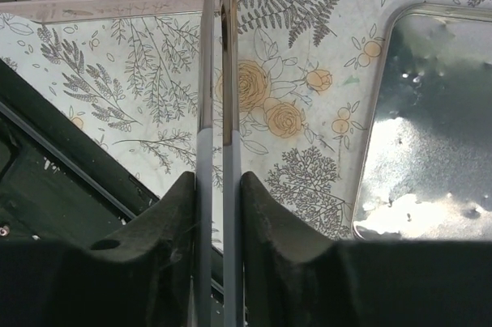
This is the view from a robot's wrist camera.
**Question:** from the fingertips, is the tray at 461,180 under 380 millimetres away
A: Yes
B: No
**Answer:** A

